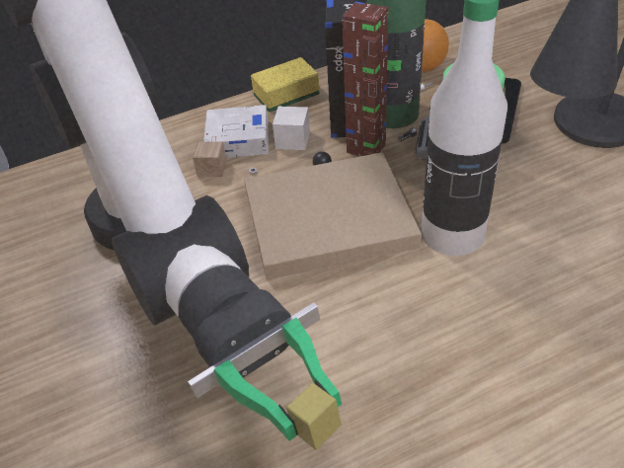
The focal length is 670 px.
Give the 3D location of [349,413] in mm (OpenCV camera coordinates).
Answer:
(36, 175, 656)

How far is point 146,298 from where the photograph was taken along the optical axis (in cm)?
61.6

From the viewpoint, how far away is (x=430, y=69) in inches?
41.35

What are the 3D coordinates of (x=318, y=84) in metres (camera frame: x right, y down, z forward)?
(0.010, -0.229, 1.030)

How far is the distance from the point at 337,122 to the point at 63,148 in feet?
4.981

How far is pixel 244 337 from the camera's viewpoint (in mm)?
560

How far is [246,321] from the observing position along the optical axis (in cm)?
56.0

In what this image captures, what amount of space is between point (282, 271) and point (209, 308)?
0.215 meters

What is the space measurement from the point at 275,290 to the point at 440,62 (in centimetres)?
48.9

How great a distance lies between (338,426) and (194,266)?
0.196 meters

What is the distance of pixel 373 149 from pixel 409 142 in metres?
0.066

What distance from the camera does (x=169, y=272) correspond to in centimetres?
61.9

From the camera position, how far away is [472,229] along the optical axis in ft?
2.507

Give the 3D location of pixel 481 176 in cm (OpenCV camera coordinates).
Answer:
(17.7, -6.0, 70.8)

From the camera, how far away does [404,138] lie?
942 millimetres

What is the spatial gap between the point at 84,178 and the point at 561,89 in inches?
24.69

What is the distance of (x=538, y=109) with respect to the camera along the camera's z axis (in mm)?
981

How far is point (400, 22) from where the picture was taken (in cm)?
85.3
